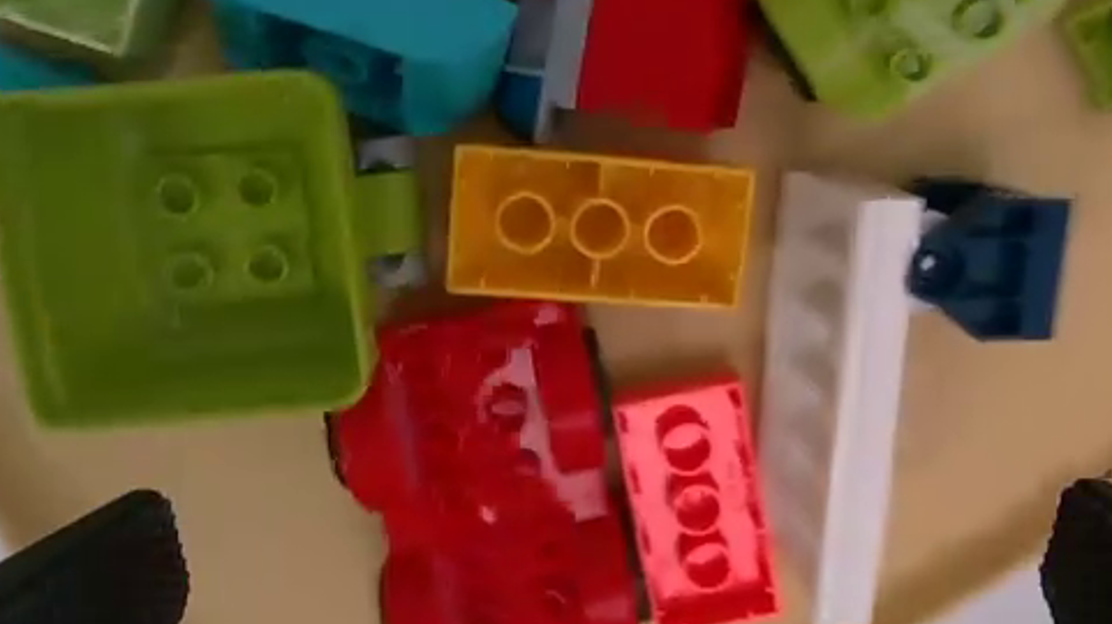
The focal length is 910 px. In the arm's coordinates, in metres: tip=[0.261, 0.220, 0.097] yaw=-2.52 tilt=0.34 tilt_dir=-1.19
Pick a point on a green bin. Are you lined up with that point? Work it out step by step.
Green bin: pixel (181, 248)
Where the gripper would land: (578, 313)
Offset right in the picture ≈ -0.080 m
Offset up in the picture ≈ 0.018 m
Picture right, in the arm's axes = (cos(yaw), sin(yaw)) = (cos(-2.52), sin(-2.52)) = (-0.813, -0.582)
Picture up, in the arm's axes = (-sin(yaw), cos(yaw)) = (0.582, -0.813)
Move = offset right * picture right + offset up * picture up = -0.080 * (-0.813, -0.582) + 0.018 * (0.582, -0.813) = (0.076, 0.032) m
Target = tip + move = (0.261, 0.220) + (0.076, 0.032) = (0.337, 0.252) m
Length of the move = sqrt(0.076^2 + 0.032^2) = 0.082 m
Lined up (within 0.02 m)? 0.082 >= 0.02, so no
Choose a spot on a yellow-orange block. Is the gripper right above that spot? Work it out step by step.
Yellow-orange block: pixel (597, 225)
Where the gripper would land: (578, 313)
Offset right in the picture ≈ 0.004 m
Offset up in the picture ≈ 0.019 m
Picture right, in the arm's axes = (cos(yaw), sin(yaw)) = (cos(-2.52), sin(-2.52)) = (-0.813, -0.582)
Picture up, in the arm's axes = (-sin(yaw), cos(yaw)) = (0.582, -0.813)
Move = offset right * picture right + offset up * picture up = 0.004 * (-0.813, -0.582) + 0.019 * (0.582, -0.813) = (0.008, -0.018) m
Target = tip + move = (0.261, 0.220) + (0.008, -0.018) = (0.269, 0.202) m
Length of the move = sqrt(0.008^2 + (-0.018)^2) = 0.01970 m
Lined up (within 0.02 m)? 0.01970 < 0.02, so yes
